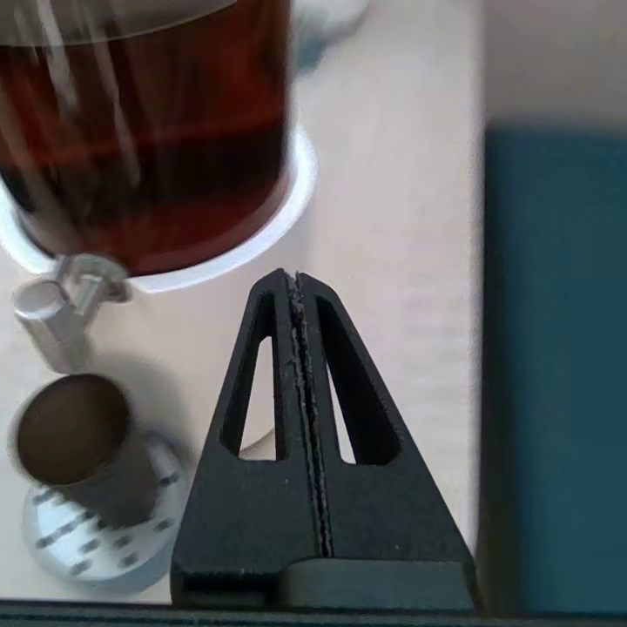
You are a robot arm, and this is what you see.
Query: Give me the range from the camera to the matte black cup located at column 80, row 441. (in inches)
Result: around 13.4 inches
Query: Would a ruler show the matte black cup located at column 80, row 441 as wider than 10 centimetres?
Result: no
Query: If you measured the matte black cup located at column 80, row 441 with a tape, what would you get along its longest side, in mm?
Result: around 103 millimetres
